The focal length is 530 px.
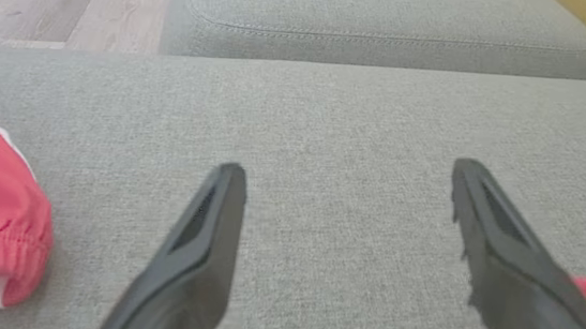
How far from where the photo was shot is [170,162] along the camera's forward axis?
28.6 cm

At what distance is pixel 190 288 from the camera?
78mm

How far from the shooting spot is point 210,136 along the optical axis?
0.31 m

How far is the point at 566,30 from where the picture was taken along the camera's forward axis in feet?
2.10

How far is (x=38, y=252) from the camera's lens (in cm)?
20.5

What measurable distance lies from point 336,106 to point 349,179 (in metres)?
0.08

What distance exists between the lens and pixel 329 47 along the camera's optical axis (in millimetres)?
568

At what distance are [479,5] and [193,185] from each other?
506 mm

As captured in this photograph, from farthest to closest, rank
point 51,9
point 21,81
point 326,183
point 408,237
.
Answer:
point 51,9 → point 21,81 → point 326,183 → point 408,237

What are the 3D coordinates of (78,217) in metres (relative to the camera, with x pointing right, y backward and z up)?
(-0.096, -0.250, -0.023)

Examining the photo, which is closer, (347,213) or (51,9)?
(347,213)

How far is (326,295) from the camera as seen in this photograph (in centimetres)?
22.2

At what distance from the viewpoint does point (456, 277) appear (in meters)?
0.23

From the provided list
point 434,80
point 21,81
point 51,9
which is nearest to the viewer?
point 21,81

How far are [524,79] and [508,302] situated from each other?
39.8 cm

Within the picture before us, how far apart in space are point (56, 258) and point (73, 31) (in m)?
1.15

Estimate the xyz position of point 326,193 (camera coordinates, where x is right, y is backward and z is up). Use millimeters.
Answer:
(18, -271, -15)

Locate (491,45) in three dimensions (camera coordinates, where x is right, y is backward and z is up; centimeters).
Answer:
(23.5, -59.5, 14.1)

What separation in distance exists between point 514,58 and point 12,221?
56.2 cm

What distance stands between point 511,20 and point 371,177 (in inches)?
17.61

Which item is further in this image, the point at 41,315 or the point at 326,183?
the point at 326,183

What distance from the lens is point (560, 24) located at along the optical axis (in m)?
0.64

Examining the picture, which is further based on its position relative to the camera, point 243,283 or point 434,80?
point 434,80
